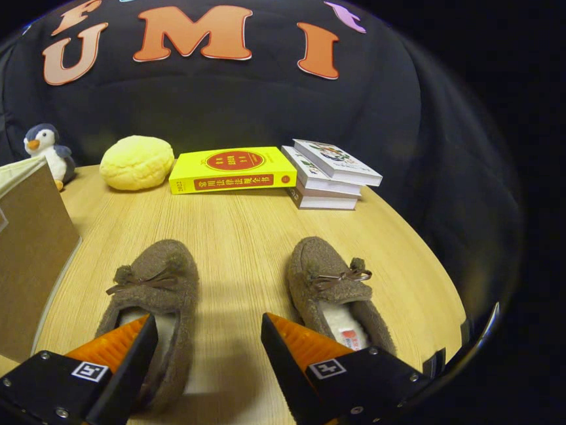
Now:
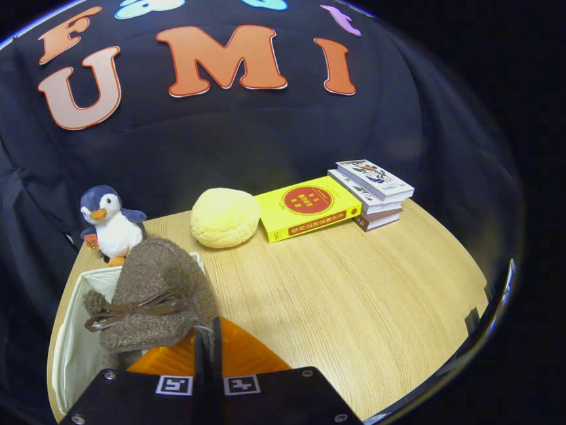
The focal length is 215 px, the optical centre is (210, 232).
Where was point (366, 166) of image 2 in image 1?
[329, 148]
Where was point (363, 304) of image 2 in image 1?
[245, 279]
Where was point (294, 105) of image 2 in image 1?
[258, 78]
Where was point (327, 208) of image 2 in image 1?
[250, 168]
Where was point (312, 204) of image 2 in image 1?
[235, 163]
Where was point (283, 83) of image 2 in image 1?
[247, 55]
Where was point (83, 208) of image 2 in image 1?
[25, 139]
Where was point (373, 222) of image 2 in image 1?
[312, 200]
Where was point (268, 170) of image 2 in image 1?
[217, 138]
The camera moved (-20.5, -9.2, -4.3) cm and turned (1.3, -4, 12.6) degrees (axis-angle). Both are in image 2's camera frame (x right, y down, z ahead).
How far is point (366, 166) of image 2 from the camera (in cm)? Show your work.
Same point in image 1: (329, 148)
Lens distortion: too large to triangulate
Depth by eye: about 55.3 cm
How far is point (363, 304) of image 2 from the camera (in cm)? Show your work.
Same point in image 1: (245, 279)
Lens distortion: too large to triangulate
Depth by eye: about 30.3 cm
